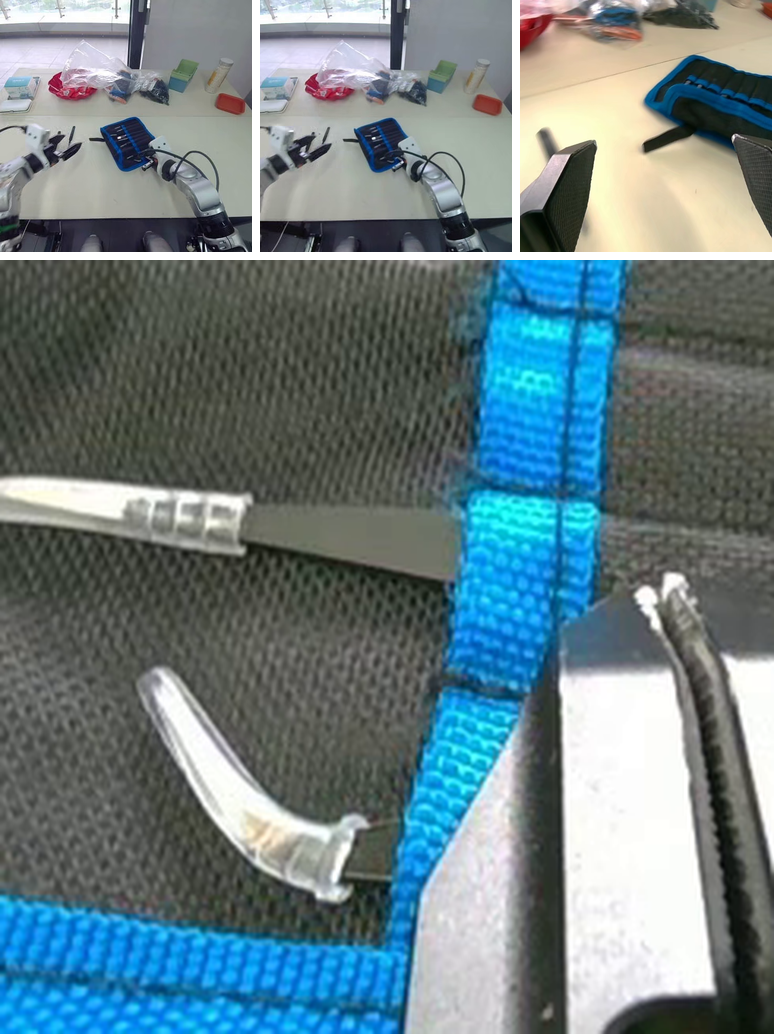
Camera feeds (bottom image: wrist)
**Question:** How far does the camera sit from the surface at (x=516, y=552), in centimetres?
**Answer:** ~10.4 cm

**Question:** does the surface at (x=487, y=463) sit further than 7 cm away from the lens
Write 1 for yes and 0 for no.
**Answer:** 1

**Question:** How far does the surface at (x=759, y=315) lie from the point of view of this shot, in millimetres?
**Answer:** ~110 mm

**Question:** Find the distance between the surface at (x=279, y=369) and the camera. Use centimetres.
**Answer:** ~11.7 cm

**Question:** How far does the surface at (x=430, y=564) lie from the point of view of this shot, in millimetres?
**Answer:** ~107 mm

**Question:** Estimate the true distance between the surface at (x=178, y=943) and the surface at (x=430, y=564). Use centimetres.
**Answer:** ~3.6 cm

